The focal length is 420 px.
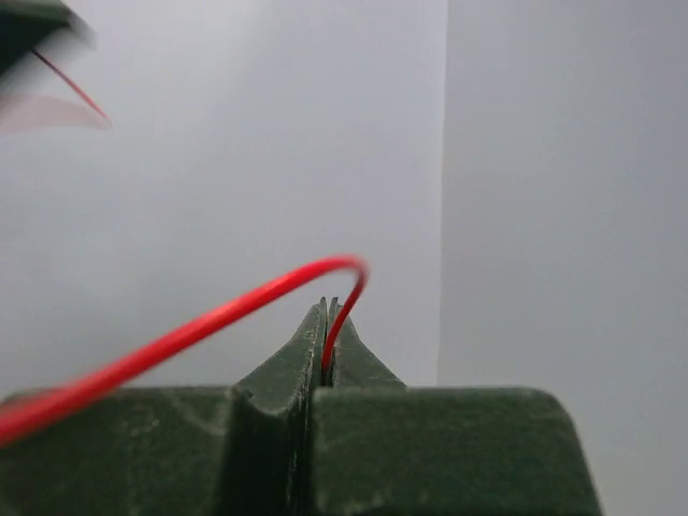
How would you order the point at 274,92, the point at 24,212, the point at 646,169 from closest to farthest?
the point at 646,169
the point at 24,212
the point at 274,92

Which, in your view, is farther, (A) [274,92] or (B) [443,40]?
(B) [443,40]

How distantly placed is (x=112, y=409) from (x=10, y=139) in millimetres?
610

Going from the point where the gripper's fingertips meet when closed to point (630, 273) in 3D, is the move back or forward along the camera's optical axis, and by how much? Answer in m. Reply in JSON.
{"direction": "forward", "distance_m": 0.317}

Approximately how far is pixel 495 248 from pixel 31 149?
0.641 metres

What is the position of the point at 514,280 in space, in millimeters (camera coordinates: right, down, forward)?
(252, 30, 633)

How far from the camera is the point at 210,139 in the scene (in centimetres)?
57.8

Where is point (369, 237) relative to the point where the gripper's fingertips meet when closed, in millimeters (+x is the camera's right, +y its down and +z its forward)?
(44, -59, 574)

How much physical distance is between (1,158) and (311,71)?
1.332 ft

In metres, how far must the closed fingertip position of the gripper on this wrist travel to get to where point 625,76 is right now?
0.441

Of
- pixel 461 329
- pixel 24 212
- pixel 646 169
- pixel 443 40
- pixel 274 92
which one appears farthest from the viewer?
pixel 461 329

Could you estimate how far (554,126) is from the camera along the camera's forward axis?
0.511 meters

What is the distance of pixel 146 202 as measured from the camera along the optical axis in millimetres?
565

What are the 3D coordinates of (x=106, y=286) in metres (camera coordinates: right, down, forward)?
(-0.327, 0.036, 0.571)

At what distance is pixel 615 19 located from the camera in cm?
41.4

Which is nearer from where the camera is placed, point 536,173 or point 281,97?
point 536,173

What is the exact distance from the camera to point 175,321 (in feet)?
2.043

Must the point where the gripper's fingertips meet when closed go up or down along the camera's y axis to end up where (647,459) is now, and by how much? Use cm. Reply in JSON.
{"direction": "down", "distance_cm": 21.5}

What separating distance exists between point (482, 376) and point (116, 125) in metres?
0.691

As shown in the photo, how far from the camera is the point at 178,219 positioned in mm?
587

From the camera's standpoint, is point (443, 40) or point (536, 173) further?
point (443, 40)

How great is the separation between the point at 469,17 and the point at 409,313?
0.502m

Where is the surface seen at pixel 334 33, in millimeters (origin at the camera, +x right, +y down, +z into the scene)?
(-18, -334, 618)

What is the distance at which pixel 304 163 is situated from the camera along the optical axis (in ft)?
2.107

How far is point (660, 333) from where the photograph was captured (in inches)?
17.67

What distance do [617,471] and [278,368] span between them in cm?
62.0

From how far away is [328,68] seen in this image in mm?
624
